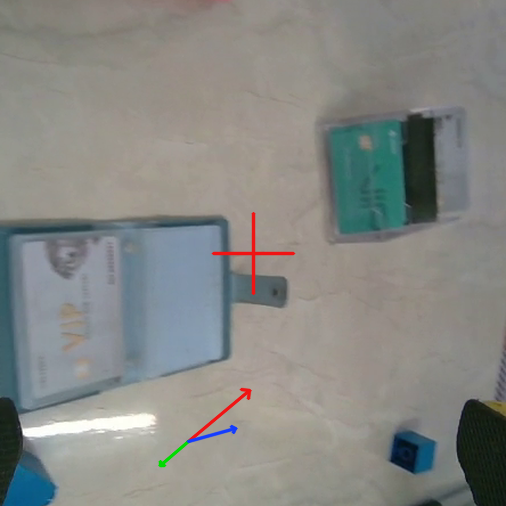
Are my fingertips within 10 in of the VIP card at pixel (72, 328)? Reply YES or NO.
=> YES
